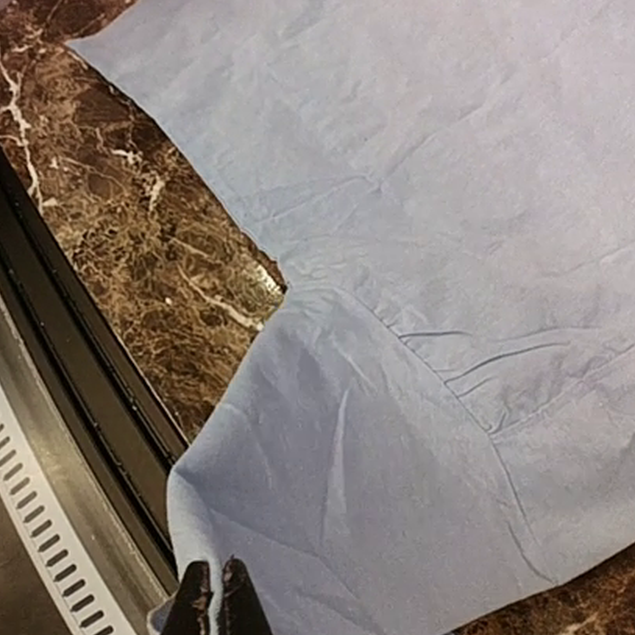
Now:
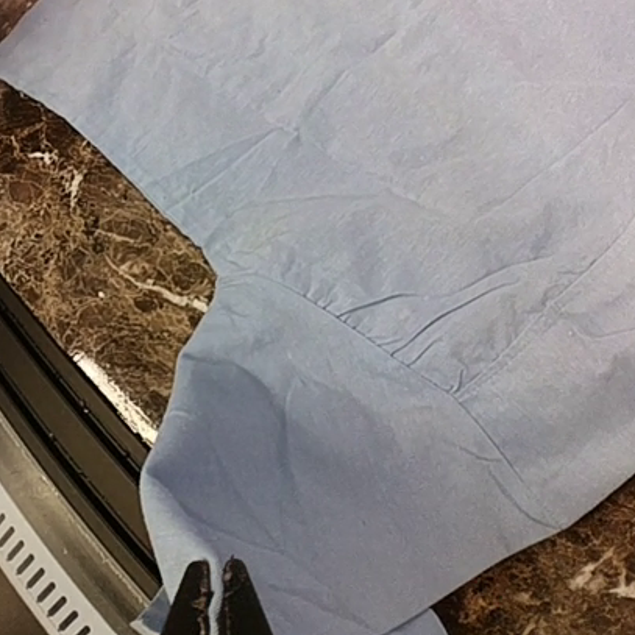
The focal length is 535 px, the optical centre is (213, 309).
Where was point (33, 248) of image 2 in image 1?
[105, 243]
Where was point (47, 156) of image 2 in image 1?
[131, 156]
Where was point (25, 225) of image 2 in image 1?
[100, 219]
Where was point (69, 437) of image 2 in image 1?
[115, 430]
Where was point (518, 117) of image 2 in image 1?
[581, 207]
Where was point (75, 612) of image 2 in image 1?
[91, 596]
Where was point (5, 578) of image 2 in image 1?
[26, 553]
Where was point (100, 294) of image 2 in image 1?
[167, 300]
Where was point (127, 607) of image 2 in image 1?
[144, 599]
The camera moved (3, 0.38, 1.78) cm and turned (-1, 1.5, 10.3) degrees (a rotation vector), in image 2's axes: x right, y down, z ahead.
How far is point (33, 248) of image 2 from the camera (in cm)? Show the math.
In image 1: (105, 243)
Lens distortion: too large to triangulate
Depth by eye ~ 35.4 cm
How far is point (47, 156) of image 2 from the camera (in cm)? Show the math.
In image 1: (131, 156)
Lens distortion: too large to triangulate
Depth by eye ~ 37.9 cm
